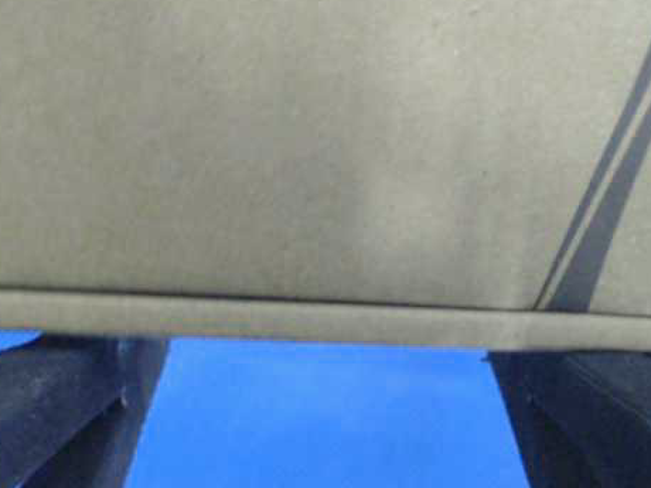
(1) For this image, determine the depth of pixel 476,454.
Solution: About 21 cm.
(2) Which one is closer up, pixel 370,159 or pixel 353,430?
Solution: Pixel 370,159.
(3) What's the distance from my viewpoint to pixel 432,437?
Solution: About 21 cm.
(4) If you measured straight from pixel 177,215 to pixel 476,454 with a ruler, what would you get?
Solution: About 12 cm.
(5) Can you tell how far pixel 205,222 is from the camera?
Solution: About 11 cm.
